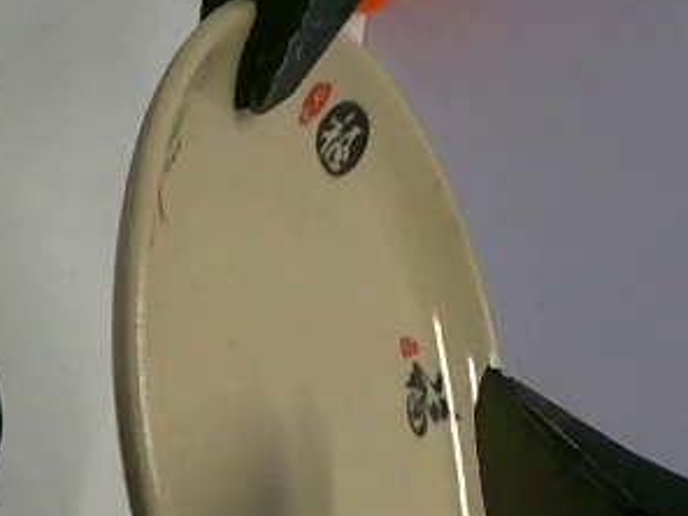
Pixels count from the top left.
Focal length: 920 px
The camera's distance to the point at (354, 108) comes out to 20.5 centimeters.
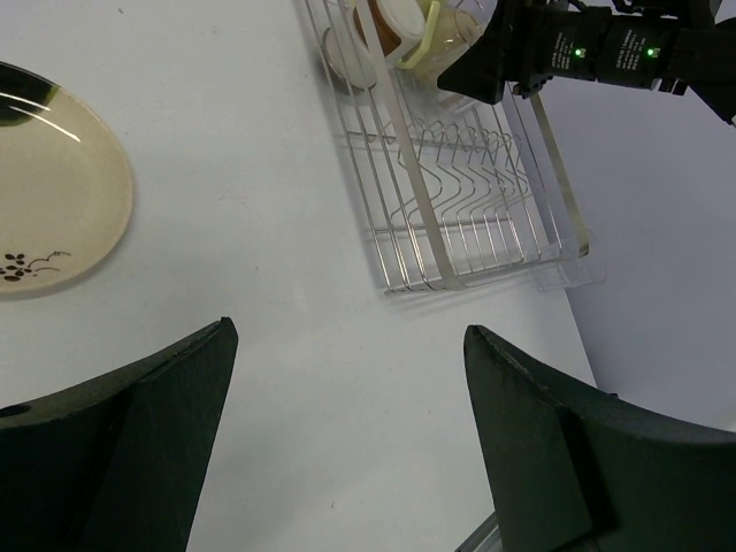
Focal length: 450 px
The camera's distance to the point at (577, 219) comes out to 58.5 centimeters.
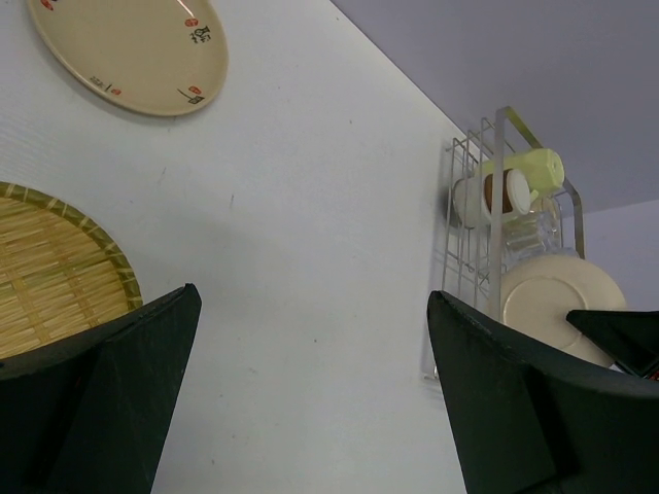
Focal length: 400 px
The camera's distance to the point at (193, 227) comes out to 34.0 centimeters.
